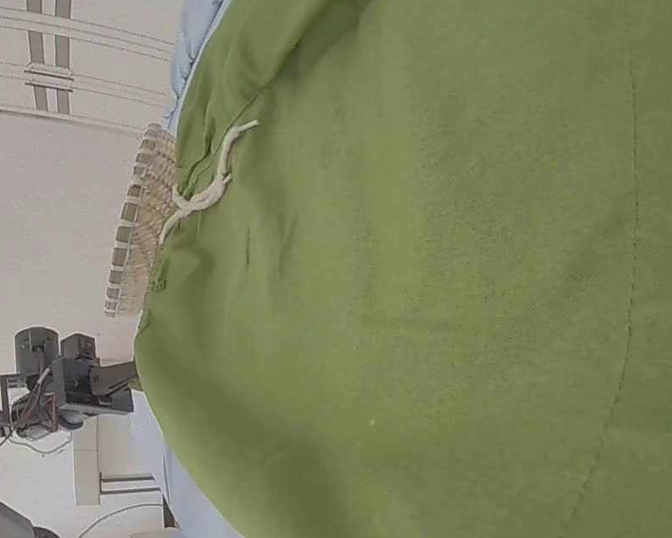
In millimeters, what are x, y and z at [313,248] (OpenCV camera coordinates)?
(-9, -9, 186)

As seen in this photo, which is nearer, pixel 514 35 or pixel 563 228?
pixel 563 228

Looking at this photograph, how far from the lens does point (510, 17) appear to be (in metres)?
0.110

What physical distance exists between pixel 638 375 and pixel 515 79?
0.079 m

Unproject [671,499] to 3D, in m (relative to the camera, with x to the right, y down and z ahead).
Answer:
(0.048, 0.032, 0.046)

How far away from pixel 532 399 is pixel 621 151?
5.3 cm

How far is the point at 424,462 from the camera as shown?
0.310 feet

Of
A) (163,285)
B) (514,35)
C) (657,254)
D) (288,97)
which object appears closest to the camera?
(657,254)

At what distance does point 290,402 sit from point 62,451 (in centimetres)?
351.7

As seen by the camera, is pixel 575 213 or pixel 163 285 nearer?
pixel 575 213

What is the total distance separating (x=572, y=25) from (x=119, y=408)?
515mm

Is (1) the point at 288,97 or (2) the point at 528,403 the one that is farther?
(1) the point at 288,97

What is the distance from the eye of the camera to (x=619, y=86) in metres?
0.078

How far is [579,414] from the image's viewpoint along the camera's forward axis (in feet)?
0.219

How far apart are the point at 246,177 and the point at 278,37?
0.261 feet

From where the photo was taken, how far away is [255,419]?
188 mm

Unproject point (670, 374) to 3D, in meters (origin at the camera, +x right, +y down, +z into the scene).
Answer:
(0.052, 0.015, 0.055)

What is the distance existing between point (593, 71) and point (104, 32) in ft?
6.973

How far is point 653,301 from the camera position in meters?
0.062

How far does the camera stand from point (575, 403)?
0.069 metres

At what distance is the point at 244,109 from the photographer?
11.49 inches

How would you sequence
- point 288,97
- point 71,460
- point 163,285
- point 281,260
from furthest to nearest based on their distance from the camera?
point 71,460
point 163,285
point 288,97
point 281,260

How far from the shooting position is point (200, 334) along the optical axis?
12.22 inches
